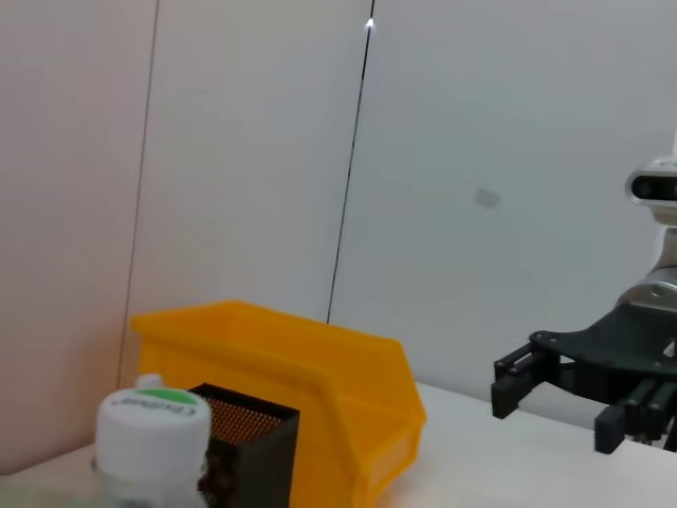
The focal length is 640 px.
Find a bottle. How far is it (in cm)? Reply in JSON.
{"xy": [153, 428], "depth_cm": 17.8}
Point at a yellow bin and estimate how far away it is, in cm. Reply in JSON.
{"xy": [349, 381], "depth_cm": 57.5}
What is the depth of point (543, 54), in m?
0.812
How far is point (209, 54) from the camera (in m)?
0.615
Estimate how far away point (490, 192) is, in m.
0.842
